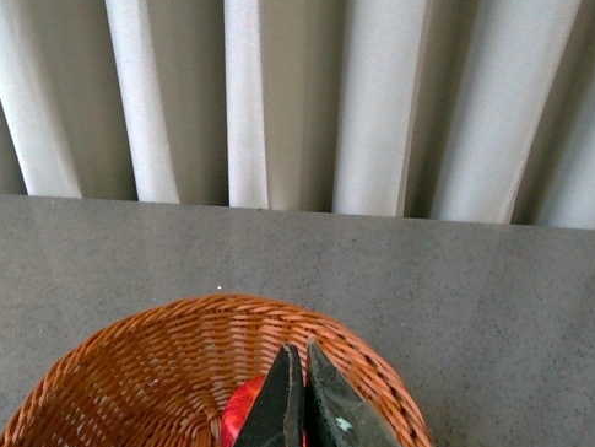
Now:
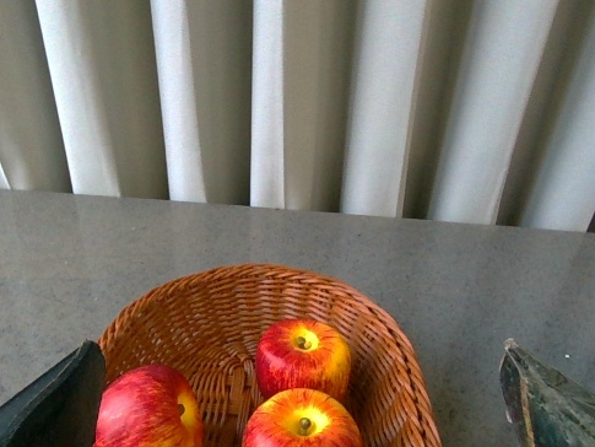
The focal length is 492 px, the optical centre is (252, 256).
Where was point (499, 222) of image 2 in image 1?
[515, 220]
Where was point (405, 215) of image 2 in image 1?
[406, 213]
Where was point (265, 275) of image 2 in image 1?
[237, 309]
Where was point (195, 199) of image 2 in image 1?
[166, 199]
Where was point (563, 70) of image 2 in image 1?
[594, 42]
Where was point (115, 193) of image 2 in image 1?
[75, 193]
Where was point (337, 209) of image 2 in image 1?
[329, 207]
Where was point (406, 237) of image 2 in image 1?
[408, 242]
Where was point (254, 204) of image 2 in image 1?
[233, 203]
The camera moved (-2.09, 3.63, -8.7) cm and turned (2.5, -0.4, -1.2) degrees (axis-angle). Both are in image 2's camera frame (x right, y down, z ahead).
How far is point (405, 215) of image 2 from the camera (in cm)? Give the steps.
In image 1: (406, 213)
Lens distortion: small
With the camera's turn undone = (406, 213) rotated by (-2.5, 0.4, 1.2) degrees = (410, 238)
Shift in y = 238 − 215 = 23 px
Pixels from centre = 238 − 256 = -18 px
Depth = (focal length × move down − pixels from centre × move ahead) ÷ shift = (492 × 3.63 − (-18) × (-8.7)) ÷ 23 = (1785.96 − 156.6) ÷ 23 = 1629.36 ÷ 23 = 70.8 cm
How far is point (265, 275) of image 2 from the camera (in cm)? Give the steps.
In image 1: (237, 309)
Lens distortion: small
With the camera's turn undone = (237, 309) rotated by (-2.5, 0.4, 1.2) degrees = (239, 331)
Shift in y = 331 − 275 = 56 px
Pixels from centre = 331 − 256 = 75 px
Depth = (focal length × move down − pixels from centre × move ahead) ÷ shift = (492 × 3.63 − 75 × (-8.7)) ÷ 56 = (1785.96 − (-652.5)) ÷ 56 = 2438.46 ÷ 56 = 43.5 cm
